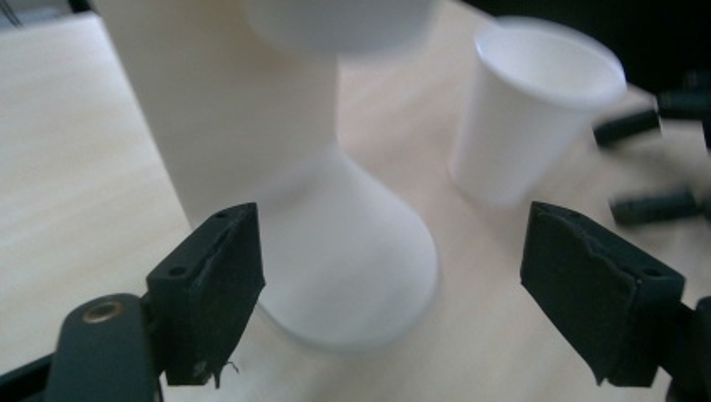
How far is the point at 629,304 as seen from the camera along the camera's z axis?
6.3 centimetres

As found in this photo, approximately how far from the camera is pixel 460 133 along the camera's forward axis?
0.237 meters

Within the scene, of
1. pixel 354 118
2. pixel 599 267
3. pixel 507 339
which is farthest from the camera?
pixel 354 118

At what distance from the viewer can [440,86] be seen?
329mm

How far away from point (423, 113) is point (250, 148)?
16.1 cm

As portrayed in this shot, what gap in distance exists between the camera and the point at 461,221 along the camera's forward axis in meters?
0.232

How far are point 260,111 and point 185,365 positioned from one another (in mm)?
144

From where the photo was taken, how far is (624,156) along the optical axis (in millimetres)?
289

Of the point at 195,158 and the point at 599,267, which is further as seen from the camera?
the point at 195,158

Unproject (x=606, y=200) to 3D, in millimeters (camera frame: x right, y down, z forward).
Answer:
(177, -1, 256)

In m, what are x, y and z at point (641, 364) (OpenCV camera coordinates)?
(0.052, 0.029, 0.065)

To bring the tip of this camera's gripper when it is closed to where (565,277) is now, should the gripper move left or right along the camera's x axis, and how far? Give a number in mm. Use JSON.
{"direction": "right", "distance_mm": 37}

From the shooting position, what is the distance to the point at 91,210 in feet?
0.699

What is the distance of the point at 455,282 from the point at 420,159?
97mm

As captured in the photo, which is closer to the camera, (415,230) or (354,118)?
(415,230)

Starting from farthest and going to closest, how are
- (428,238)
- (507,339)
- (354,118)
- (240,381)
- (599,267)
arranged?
1. (354,118)
2. (428,238)
3. (507,339)
4. (240,381)
5. (599,267)

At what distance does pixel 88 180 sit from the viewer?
0.744ft

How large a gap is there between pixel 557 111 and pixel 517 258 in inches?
3.50

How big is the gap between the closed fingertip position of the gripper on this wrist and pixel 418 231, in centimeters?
11.1

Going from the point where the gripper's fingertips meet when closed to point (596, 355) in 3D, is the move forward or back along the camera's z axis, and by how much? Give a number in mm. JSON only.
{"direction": "back", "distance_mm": 43}

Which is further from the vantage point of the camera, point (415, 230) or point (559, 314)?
point (415, 230)

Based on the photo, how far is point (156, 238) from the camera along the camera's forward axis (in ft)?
0.674

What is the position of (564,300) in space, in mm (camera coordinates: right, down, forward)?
(46, 22, 80)

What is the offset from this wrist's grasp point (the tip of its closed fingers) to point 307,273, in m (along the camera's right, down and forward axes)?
(-0.035, 0.031, 0.077)

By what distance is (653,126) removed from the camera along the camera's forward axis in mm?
270

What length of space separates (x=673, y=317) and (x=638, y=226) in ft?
0.686

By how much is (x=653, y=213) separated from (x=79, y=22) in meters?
0.492
